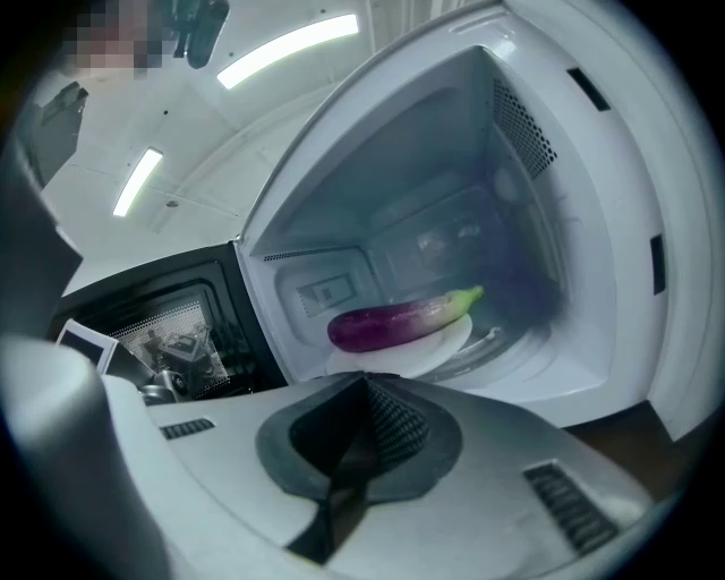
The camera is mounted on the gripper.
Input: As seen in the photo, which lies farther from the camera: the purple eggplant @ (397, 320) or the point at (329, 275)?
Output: It's the point at (329, 275).
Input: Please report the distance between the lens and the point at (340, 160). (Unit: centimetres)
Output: It's about 10.3 cm away.
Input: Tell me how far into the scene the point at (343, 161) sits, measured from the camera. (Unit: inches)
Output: It's 4.2 in away.
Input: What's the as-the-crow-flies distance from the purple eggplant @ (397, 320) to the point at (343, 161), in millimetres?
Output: Roughly 132 mm in a straight line.
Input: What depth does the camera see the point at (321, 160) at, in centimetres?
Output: I'd say 9.7 cm.
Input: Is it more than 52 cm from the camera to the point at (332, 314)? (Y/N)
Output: N
